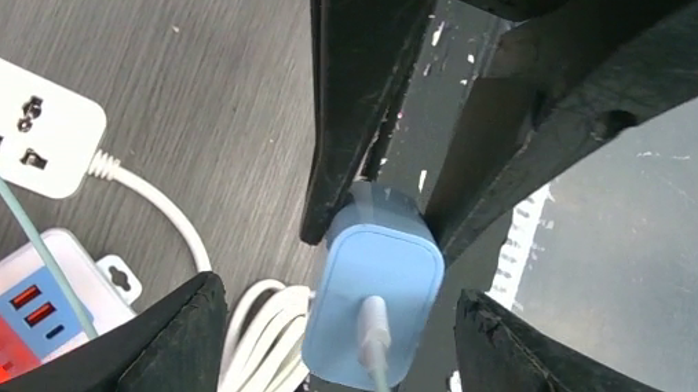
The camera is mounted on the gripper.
The light-blue charger plug is fixed. To meet it, should the white power strip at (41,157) go farther from the camera or closer to the camera? Reply with one of those two words. Answer: closer
For moving the light-blue charger plug to the white power strip, state the direction in the image: up or down. Answer: up
From the camera's view, does the gripper sit left or right of the light-blue charger plug? Answer: left
To put the light-blue charger plug where the white power strip is, should it go right or left in the photo? Answer: left
